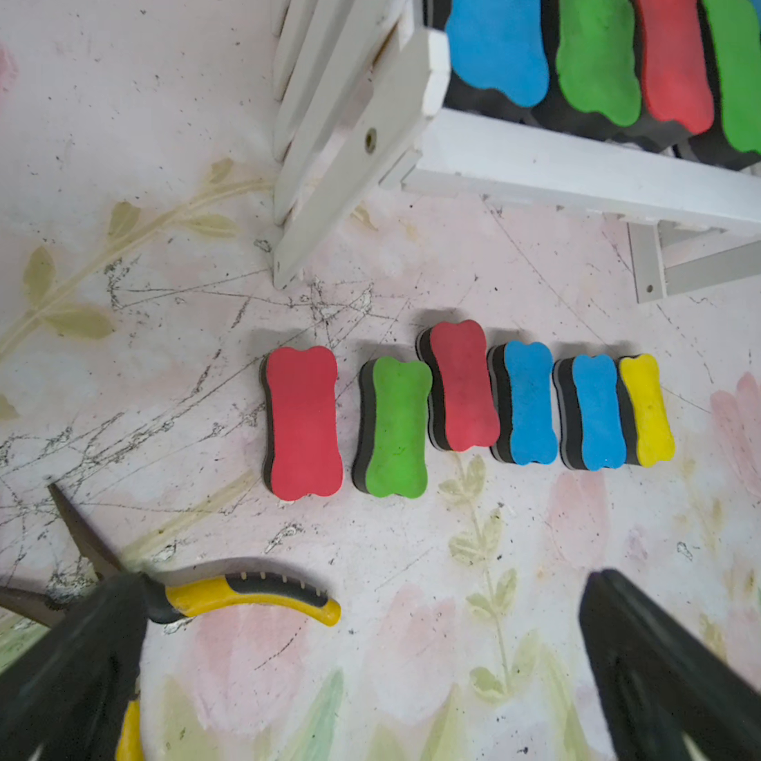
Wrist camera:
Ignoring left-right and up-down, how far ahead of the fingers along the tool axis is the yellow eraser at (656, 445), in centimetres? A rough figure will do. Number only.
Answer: 19
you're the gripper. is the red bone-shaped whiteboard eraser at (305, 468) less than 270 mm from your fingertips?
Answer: yes
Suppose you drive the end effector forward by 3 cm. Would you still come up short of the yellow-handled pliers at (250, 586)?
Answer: yes
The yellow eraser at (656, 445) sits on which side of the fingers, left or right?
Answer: right
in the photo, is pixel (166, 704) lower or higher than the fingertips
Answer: lower
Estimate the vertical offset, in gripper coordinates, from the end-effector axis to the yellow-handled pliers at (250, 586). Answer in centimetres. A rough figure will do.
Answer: 11 down
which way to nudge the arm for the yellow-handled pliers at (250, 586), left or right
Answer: left
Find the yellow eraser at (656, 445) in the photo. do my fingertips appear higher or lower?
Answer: lower
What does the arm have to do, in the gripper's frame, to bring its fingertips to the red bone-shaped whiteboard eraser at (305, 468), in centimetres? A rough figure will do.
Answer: 3 left, 7 down, 12 forward
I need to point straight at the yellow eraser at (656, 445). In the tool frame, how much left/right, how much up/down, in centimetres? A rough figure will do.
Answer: 20 right, 12 down
